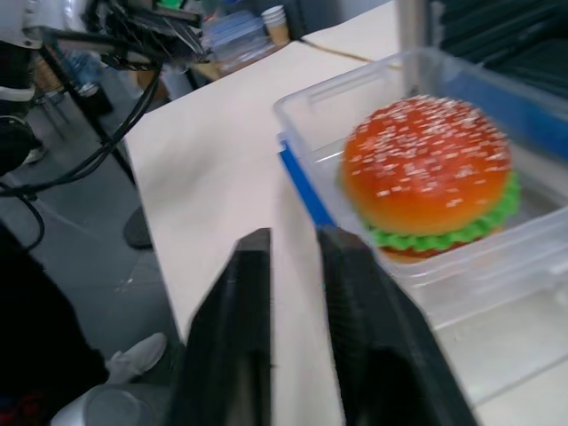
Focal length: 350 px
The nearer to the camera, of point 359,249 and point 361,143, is point 359,249.
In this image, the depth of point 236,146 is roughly 458 millimeters.
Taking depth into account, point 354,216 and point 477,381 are 106 millimeters apart.
